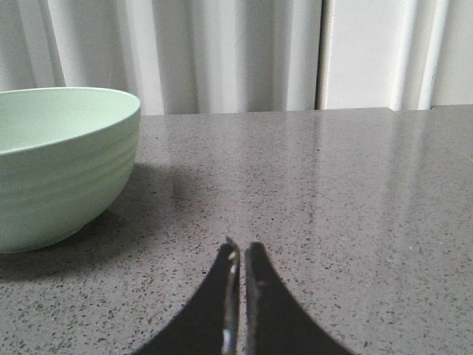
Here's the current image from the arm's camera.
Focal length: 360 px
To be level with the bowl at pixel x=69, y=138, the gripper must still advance 11 centimeters.
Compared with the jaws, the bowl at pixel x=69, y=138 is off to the left.
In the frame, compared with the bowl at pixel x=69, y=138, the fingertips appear lower.
